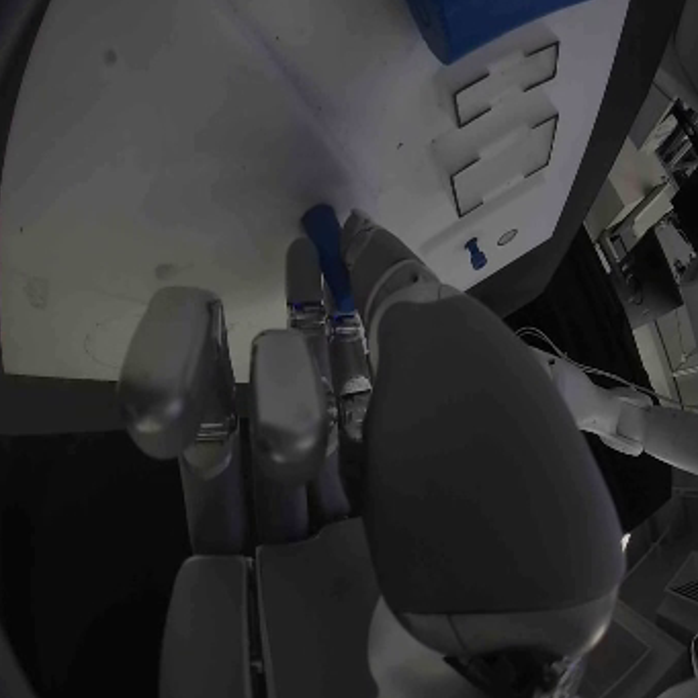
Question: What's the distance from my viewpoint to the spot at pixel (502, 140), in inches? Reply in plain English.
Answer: The spot at pixel (502, 140) has a depth from the camera of 4.3 in.

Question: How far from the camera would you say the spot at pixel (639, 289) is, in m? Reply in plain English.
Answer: The z-distance from the camera to the spot at pixel (639, 289) is 0.882 m.

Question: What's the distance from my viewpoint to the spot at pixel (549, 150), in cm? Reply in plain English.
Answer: The z-distance from the camera to the spot at pixel (549, 150) is 11.6 cm.

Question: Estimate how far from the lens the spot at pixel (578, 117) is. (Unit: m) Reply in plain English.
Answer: In camera coordinates, the spot at pixel (578, 117) has a depth of 0.120 m.

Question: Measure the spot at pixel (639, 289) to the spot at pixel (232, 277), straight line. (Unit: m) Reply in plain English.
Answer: A straight line from the spot at pixel (639, 289) to the spot at pixel (232, 277) would be 1.710 m long.

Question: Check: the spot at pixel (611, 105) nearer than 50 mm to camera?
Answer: no

